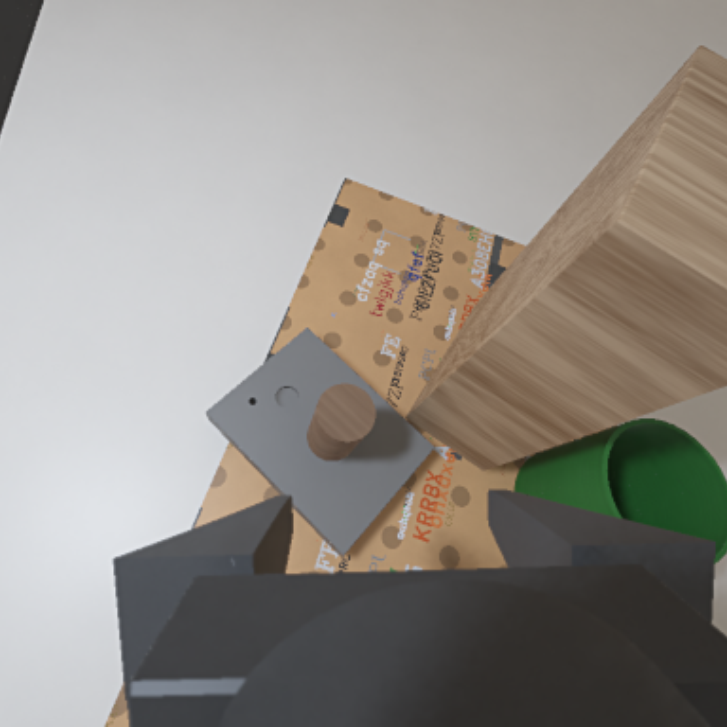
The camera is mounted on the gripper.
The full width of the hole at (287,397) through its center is 1.6 centimetres.
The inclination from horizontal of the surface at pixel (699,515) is 90 degrees.
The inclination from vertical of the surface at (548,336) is 0 degrees.
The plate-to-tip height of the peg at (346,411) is 5.8 centimetres.
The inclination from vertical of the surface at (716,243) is 90 degrees.
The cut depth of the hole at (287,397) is 0.3 centimetres.
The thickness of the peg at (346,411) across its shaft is 3.3 centimetres.
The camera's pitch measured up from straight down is 26 degrees.
